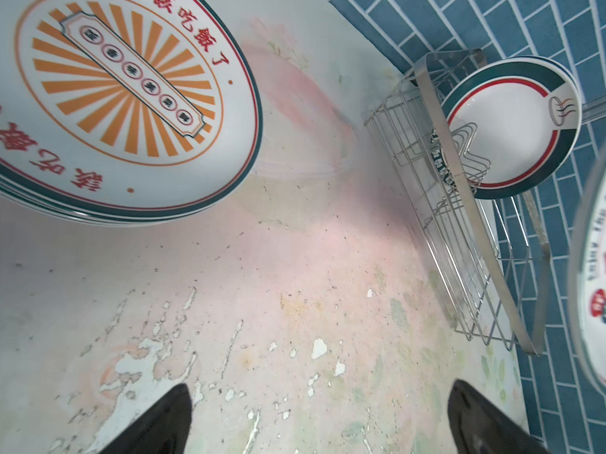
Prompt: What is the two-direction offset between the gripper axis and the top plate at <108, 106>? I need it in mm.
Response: Shift 129mm to the left and 85mm up.

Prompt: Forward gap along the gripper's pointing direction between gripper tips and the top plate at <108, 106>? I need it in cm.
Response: 12.3cm along the approach axis.

